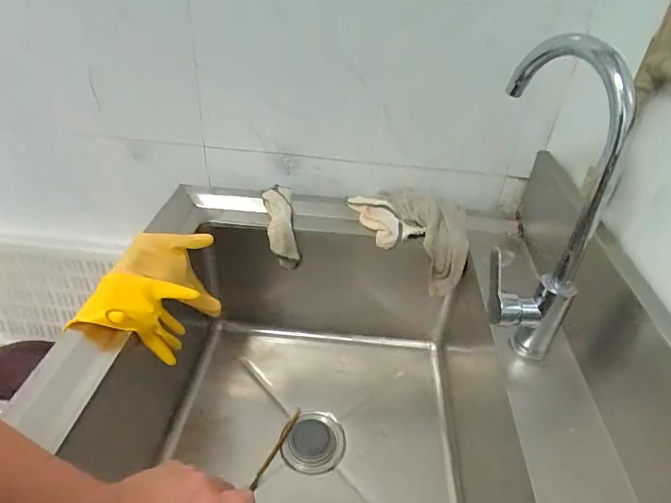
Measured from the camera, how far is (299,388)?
901 mm

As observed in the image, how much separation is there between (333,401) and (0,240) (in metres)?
0.887

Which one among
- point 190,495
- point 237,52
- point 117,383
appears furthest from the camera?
point 117,383

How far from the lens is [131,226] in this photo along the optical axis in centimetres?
106.8

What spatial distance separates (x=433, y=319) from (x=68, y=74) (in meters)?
0.872

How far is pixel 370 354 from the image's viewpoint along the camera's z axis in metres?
0.958

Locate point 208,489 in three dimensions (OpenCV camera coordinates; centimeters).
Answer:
(-11.9, 22.3, 42.0)

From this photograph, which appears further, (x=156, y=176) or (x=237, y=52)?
(x=156, y=176)

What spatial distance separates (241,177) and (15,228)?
1.864ft

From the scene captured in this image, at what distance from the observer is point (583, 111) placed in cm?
79.8

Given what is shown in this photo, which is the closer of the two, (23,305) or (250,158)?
(250,158)

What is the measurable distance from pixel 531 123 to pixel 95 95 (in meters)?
0.856

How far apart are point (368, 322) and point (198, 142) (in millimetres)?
556

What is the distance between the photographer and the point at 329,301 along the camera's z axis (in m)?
1.074

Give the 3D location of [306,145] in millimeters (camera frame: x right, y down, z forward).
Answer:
(-57, -206, 872)

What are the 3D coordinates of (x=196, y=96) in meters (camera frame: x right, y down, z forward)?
(-0.237, -0.264, 0.766)

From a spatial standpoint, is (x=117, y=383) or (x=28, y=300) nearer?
(x=117, y=383)

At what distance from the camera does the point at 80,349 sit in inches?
24.40

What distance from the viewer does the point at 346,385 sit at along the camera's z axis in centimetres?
90.8

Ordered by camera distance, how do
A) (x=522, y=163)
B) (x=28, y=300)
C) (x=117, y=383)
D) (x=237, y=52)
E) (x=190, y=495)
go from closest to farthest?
1. (x=190, y=495)
2. (x=237, y=52)
3. (x=117, y=383)
4. (x=522, y=163)
5. (x=28, y=300)

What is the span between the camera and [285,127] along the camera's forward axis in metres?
0.814

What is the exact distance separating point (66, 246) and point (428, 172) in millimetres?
854

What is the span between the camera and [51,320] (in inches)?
47.32
